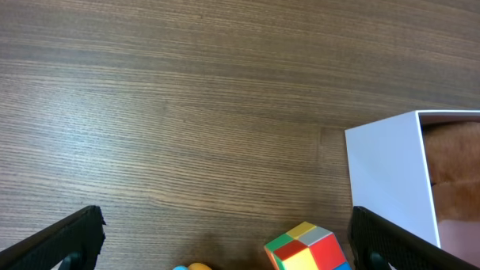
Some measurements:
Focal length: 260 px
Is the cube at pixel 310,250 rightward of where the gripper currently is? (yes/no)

Yes.

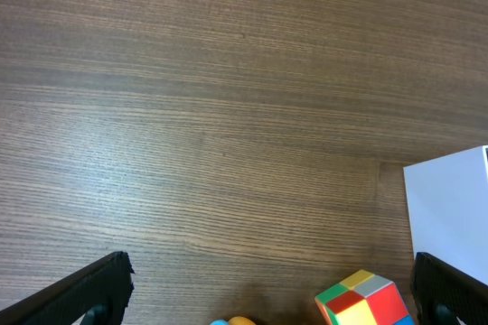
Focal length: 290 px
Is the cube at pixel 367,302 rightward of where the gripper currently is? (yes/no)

Yes.

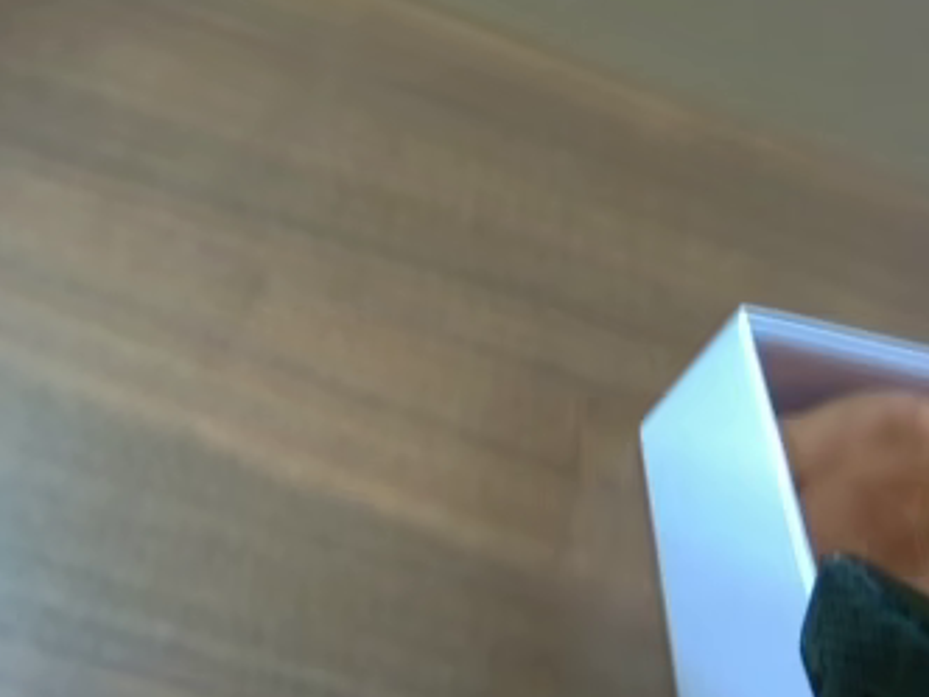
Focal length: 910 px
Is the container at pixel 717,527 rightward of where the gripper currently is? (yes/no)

Yes.

